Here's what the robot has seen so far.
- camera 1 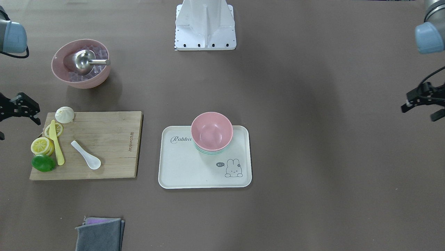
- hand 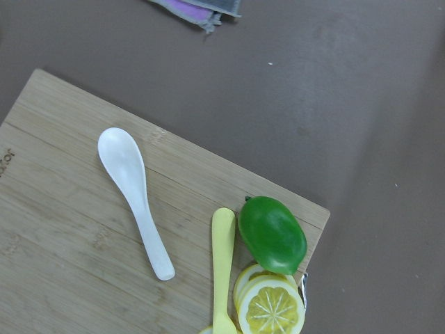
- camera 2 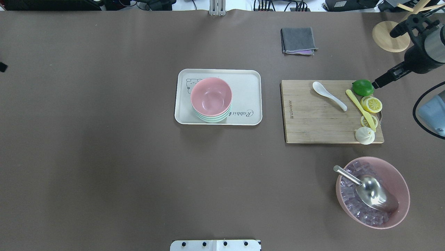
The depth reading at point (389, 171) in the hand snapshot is 0.333 m.
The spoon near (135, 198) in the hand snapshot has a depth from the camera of 0.295 m.
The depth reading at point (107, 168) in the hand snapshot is 0.299 m.
